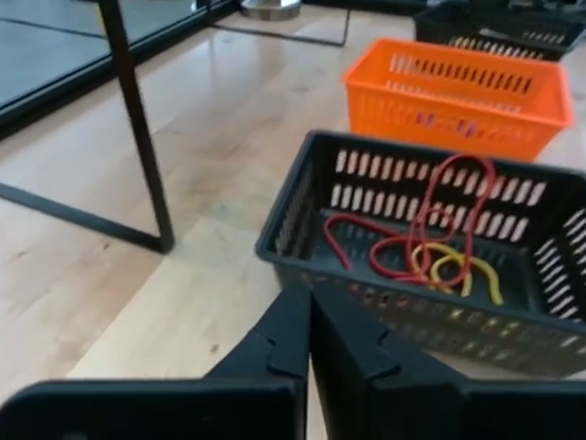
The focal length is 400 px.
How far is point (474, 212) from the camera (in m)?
0.226
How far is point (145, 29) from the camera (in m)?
0.508
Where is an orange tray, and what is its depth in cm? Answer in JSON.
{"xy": [507, 91], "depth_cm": 33.8}
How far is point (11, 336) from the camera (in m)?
0.202
